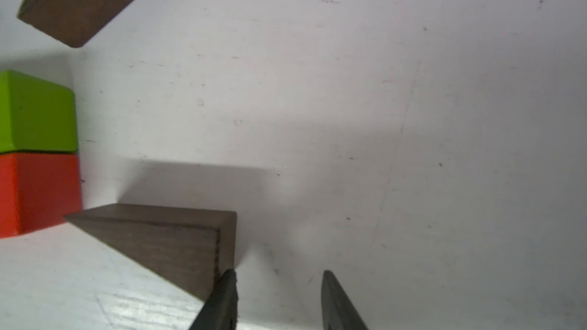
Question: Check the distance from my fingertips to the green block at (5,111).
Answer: around 12.0 centimeters

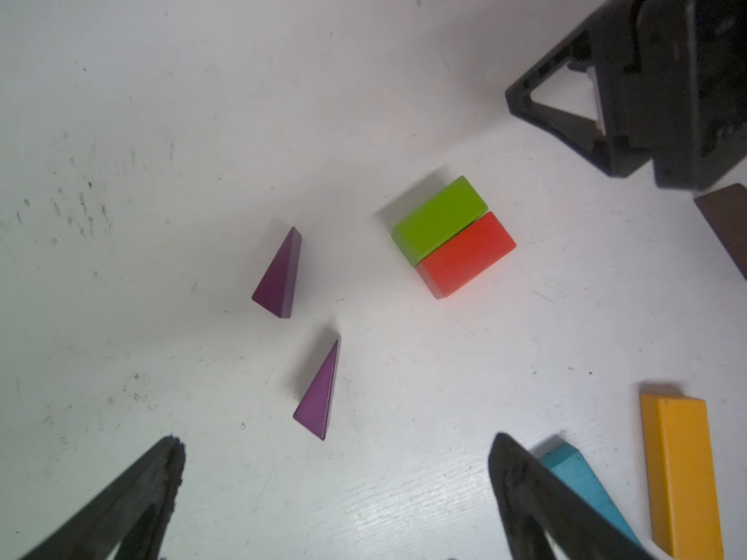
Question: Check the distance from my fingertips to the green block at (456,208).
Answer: around 17.9 centimeters

